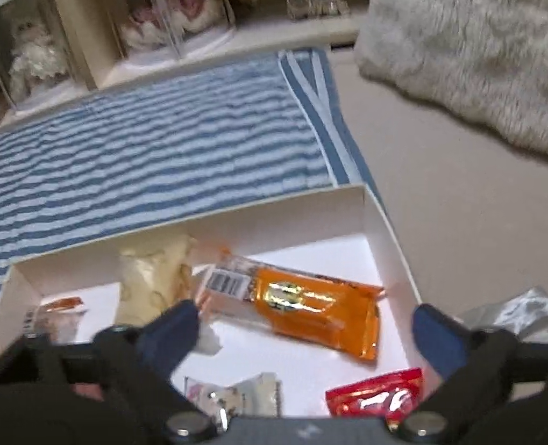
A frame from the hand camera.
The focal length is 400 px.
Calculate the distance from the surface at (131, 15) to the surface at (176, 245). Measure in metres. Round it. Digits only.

0.47

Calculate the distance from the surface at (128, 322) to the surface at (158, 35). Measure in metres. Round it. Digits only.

0.45

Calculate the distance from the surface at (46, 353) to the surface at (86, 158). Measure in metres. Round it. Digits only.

0.43

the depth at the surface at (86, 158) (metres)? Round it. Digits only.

0.45

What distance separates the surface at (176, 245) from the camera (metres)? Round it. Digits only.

0.29

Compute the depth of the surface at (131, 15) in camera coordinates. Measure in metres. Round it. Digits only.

0.56

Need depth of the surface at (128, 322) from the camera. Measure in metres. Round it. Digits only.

0.27

